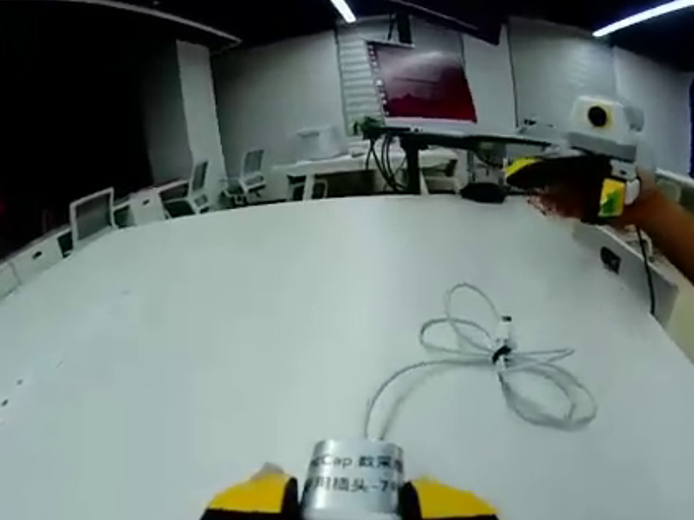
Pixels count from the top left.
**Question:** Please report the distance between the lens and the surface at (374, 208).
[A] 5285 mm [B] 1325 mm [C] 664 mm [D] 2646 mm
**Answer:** C

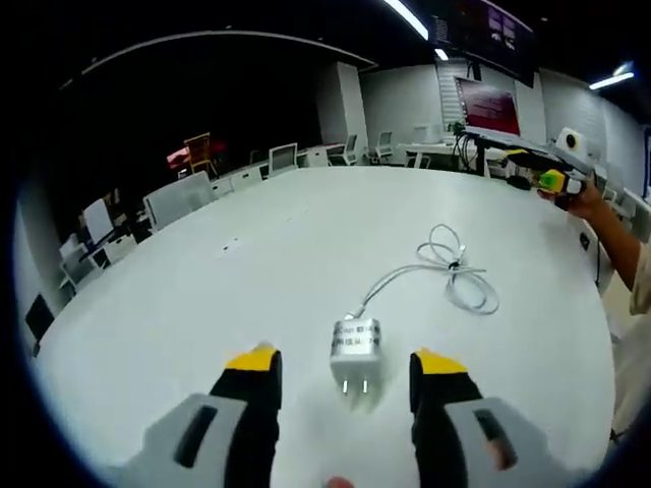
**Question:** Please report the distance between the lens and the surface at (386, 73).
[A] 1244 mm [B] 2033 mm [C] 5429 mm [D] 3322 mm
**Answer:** D

